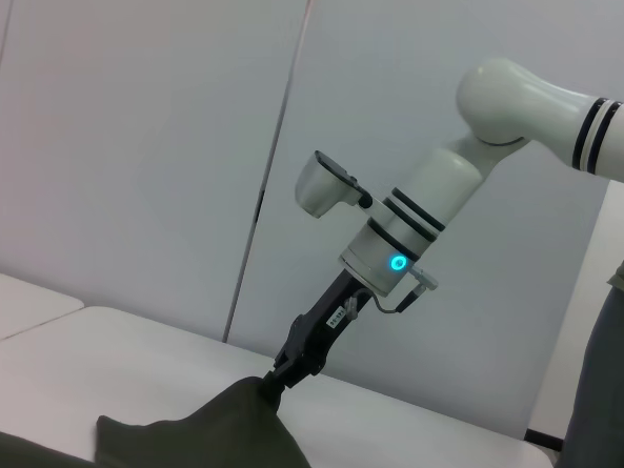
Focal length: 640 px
Operator: Between the spot at 69,434 and the spot at 294,58, how far is it?
[a] 6.2 inches [b] 19.3 inches [c] 11.0 inches
Robot: b
Operator: How far is the spot at 205,401 away from the spot at 196,344?
[a] 6.1 inches [b] 3.5 inches
Robot: a
Operator: How much is the distance from the spot at 263,298 to the spot at 107,416?
[a] 7.4 inches [b] 11.8 inches
Robot: b
Operator: The spot at 263,298 — depth?
[a] 126.7 inches [b] 63.5 inches [c] 31.9 inches
Robot: c
Operator: Tell me whether the spot at 511,129 is closer to the camera than the spot at 294,58.
[a] Yes [b] No
Robot: a
